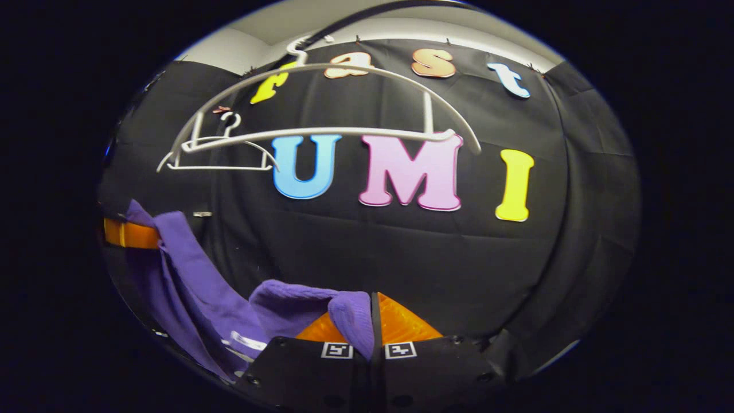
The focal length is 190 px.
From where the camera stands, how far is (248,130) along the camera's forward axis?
68.9cm

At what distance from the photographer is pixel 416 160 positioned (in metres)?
0.585

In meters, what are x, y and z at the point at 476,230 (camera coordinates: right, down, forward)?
(0.401, 0.081, 0.589)

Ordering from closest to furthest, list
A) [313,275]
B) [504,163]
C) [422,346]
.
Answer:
[422,346]
[504,163]
[313,275]

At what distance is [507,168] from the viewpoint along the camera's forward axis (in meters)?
0.535

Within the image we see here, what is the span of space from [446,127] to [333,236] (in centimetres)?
62.9

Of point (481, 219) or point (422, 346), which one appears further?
point (481, 219)

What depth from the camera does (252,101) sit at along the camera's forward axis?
2.175 feet

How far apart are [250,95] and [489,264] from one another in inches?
58.78

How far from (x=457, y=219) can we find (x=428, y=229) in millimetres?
118

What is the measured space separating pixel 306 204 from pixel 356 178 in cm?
23.1

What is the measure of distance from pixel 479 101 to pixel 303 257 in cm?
104.5

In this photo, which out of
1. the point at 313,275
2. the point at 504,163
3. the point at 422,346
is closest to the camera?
the point at 422,346

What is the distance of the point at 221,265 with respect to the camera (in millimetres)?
859

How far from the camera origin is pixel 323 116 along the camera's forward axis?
0.627 m

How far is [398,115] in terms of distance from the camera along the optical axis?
1.911 ft

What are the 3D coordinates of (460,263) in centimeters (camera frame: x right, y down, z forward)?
(35.4, 22.8, 61.1)

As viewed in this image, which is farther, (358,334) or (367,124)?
(367,124)

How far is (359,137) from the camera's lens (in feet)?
2.014

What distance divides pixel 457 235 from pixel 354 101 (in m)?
0.697

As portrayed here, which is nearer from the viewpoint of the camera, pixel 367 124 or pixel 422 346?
pixel 422 346

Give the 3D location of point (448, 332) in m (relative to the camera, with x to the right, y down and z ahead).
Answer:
(0.382, 0.652, 0.626)

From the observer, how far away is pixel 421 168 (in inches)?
23.13
